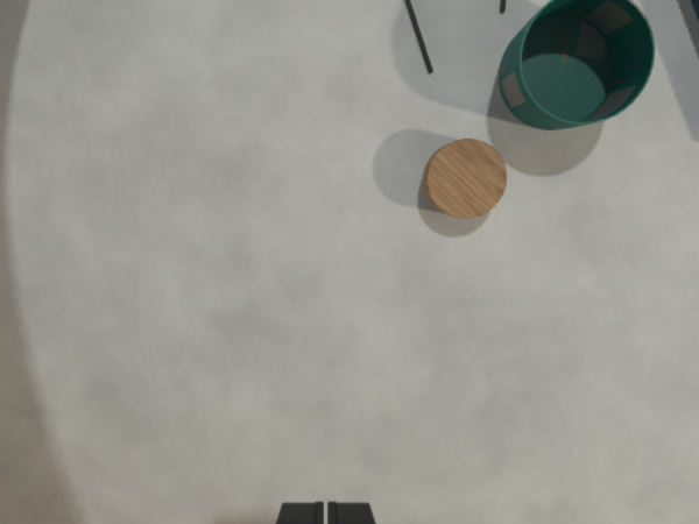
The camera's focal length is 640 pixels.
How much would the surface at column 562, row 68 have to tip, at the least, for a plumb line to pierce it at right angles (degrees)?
0
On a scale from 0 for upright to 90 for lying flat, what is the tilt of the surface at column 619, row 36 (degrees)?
1
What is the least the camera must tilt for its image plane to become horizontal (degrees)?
8
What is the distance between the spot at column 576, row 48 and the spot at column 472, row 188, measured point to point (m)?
0.119
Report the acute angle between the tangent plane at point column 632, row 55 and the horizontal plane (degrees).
89
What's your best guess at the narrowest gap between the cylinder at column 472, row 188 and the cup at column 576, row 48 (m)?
0.029
